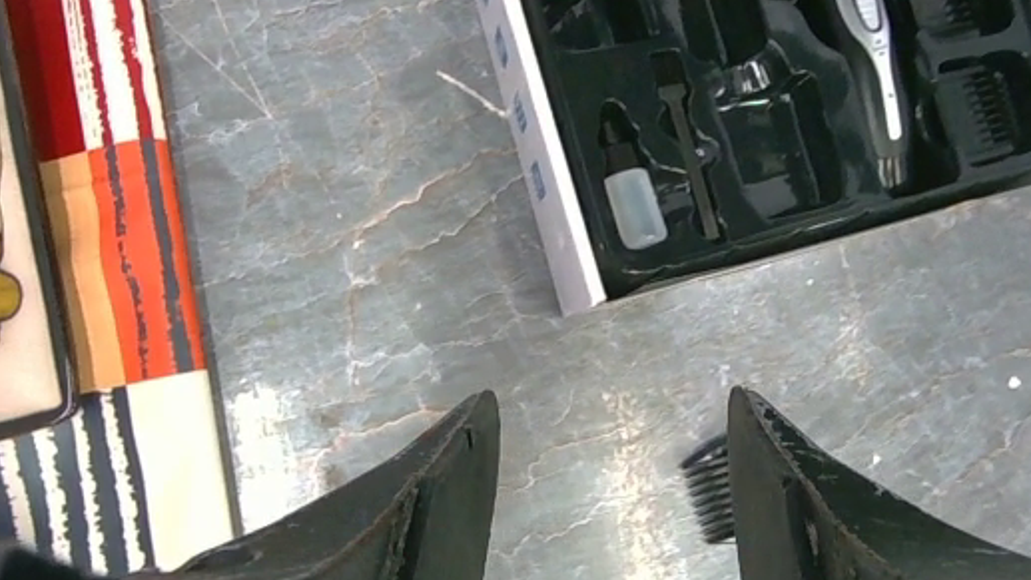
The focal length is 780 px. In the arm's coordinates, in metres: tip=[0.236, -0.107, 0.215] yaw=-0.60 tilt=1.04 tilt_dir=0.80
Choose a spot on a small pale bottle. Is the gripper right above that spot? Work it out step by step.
Small pale bottle: at (637, 206)
Spot straight below the gripper: (487, 409)
Gap right in the image ≈ 0.053 m
Gap up in the image ≈ 0.082 m
Image right, in the arm's axes = (cos(yaw), sin(yaw)) = (cos(-0.60), sin(-0.60)) = (0.825, -0.565)
Image up, in the arm's axes = (-sin(yaw), cos(yaw)) = (0.565, 0.825)
Move = gap right · image right + gap up · image up = 0.053 · (0.825, -0.565) + 0.082 · (0.565, 0.825) = (0.090, 0.038) m
Goal = tip + move = (0.236, -0.107) + (0.090, 0.038) = (0.326, -0.069) m
Distance to move = √(0.090² + 0.038²) = 0.098 m
Lined up (within 0.02 m)? 0.098 ≥ 0.02, so no
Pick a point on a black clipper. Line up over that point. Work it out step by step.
Black clipper: at (874, 46)
Spot straight below the gripper: (487, 409)
Gap right in the image ≈ 0.169 m
Gap up in the image ≈ 0.167 m
Image right, in the arm's axes = (cos(yaw), sin(yaw)) = (cos(-0.60), sin(-0.60)) = (0.825, -0.565)
Image up, in the arm's axes = (-sin(yaw), cos(yaw)) = (0.565, 0.825)
Move = gap right · image right + gap up · image up = 0.169 · (0.825, -0.565) + 0.167 · (0.565, 0.825) = (0.234, 0.042) m
Goal = tip + move = (0.236, -0.107) + (0.234, 0.042) = (0.470, -0.065) m
Distance to move = √(0.234² + 0.042²) = 0.238 m
Lined up already (within 0.02 m)? 0.238 ≥ 0.02, so no
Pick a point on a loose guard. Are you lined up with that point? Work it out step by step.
Loose guard: at (704, 485)
Spot straight below the gripper: (487, 409)
Gap right in the image ≈ 0.102 m
Gap up in the image ≈ -0.036 m
Image right, in the arm's axes = (cos(yaw), sin(yaw)) = (cos(-0.60), sin(-0.60)) = (0.825, -0.565)
Image up, in the arm's axes = (-sin(yaw), cos(yaw)) = (0.565, 0.825)
Move = gap right · image right + gap up · image up = 0.102 · (0.825, -0.565) + (-0.036) · (0.565, 0.825) = (0.064, -0.087) m
Goal = tip + move = (0.236, -0.107) + (0.064, -0.087) = (0.300, -0.194) m
Distance to move = √(0.064² + (-0.087)²) = 0.108 m
Lined up (within 0.02 m)? 0.108 ≥ 0.02, so no
